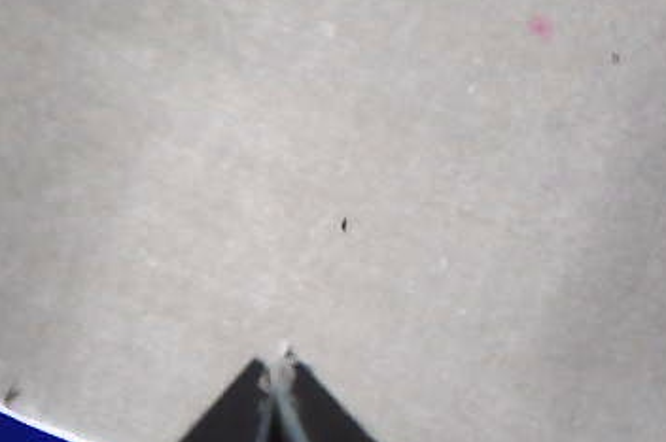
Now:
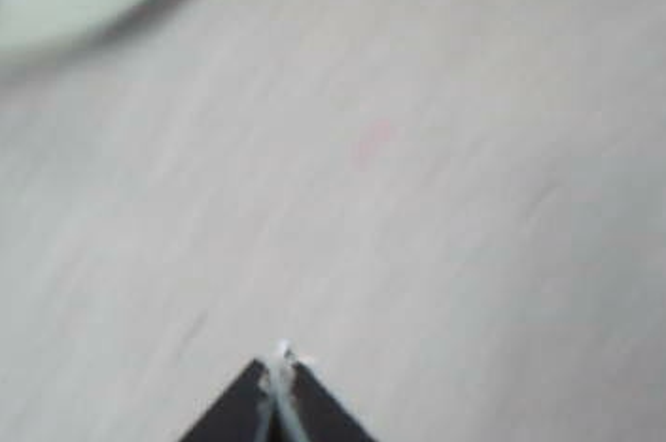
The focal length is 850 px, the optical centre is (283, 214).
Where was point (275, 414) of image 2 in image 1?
on the gripper
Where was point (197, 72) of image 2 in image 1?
out of view
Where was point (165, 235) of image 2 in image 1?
[316, 124]
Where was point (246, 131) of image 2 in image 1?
[404, 16]
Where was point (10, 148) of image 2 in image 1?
[163, 27]
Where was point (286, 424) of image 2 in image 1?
on the gripper
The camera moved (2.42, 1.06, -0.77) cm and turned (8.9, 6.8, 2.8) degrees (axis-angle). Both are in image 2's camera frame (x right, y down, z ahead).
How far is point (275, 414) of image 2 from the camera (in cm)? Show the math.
Same point in image 1: it moves with the camera, so can't triangulate
Estimated depth ≈ 11.0 cm
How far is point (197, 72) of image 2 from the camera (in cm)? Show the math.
Same point in image 1: out of view, so can't triangulate
Estimated depth ≈ 45.2 cm
